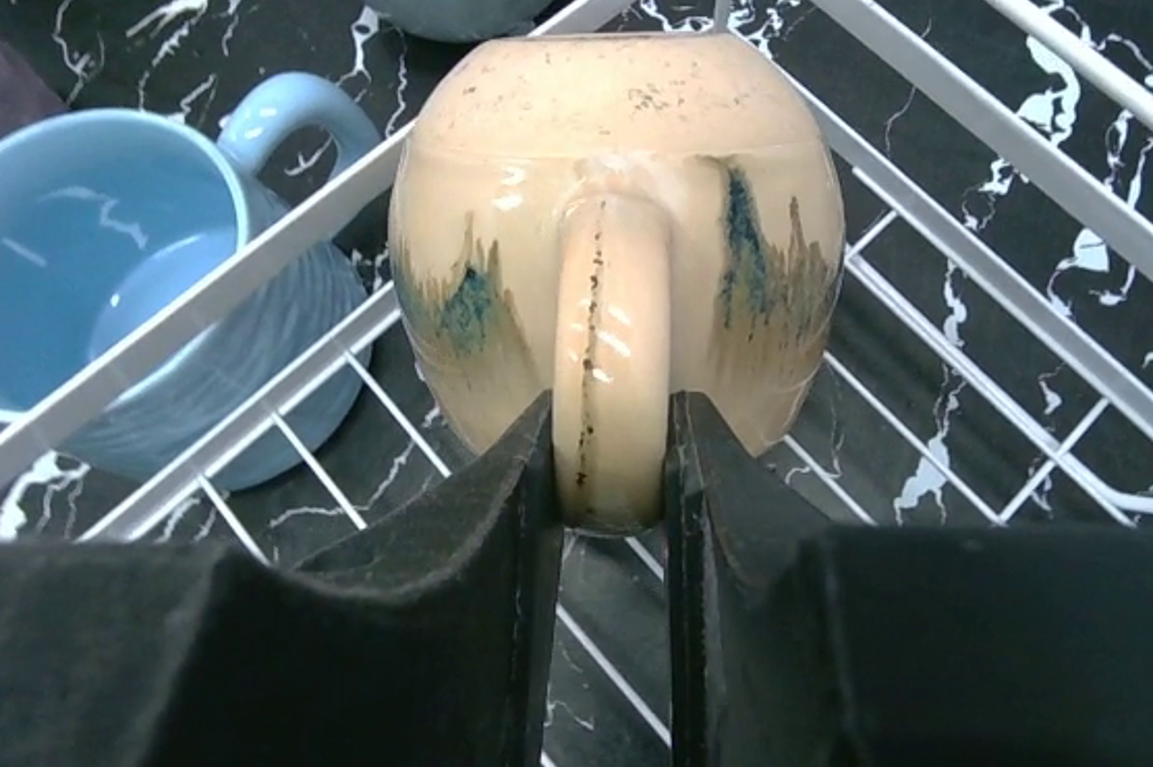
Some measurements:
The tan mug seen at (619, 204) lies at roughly 0.13 m from the camera.
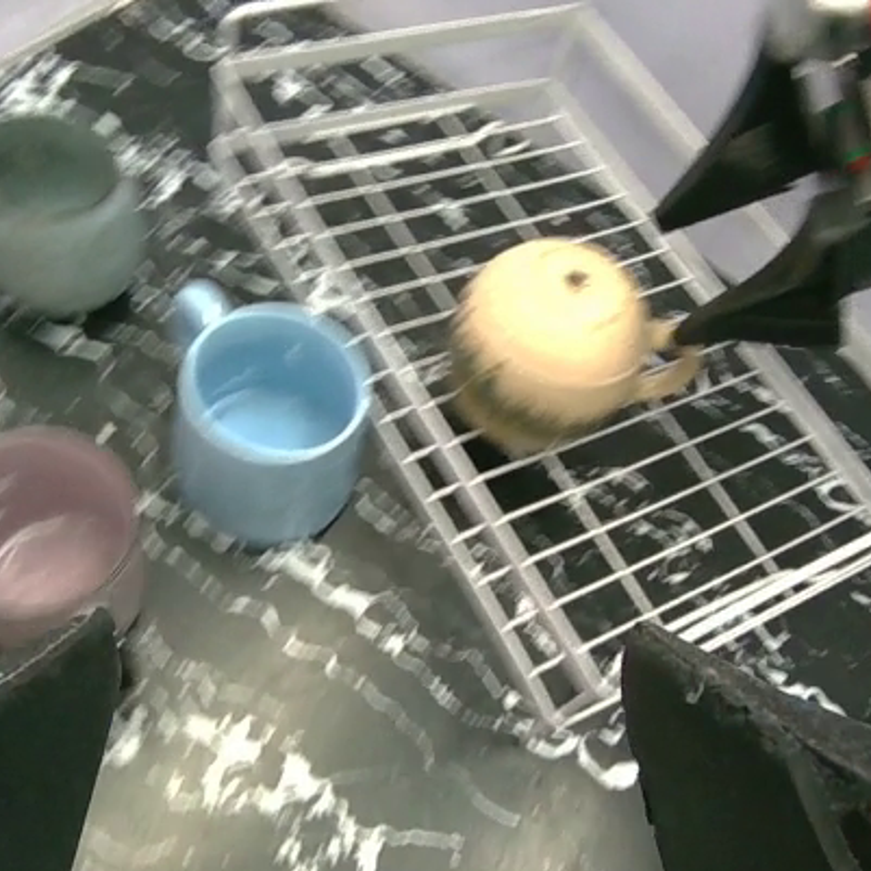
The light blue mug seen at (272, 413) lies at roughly 0.49 m from the camera.
